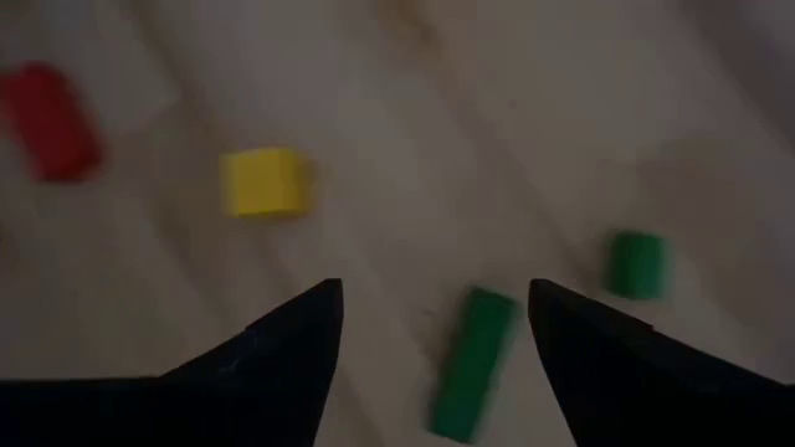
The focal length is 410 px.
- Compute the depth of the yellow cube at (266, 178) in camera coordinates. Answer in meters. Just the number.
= 0.191
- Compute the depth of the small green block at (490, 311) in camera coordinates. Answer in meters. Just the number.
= 0.198
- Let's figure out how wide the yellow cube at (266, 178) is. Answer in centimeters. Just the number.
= 3.8
